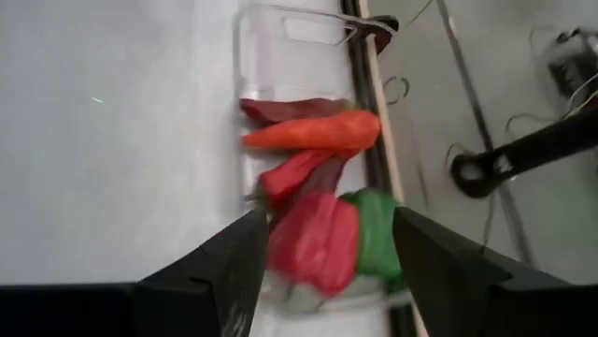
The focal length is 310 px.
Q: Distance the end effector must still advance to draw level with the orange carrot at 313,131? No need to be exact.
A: 21 cm.
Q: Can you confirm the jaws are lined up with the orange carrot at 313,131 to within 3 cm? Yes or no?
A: Yes.
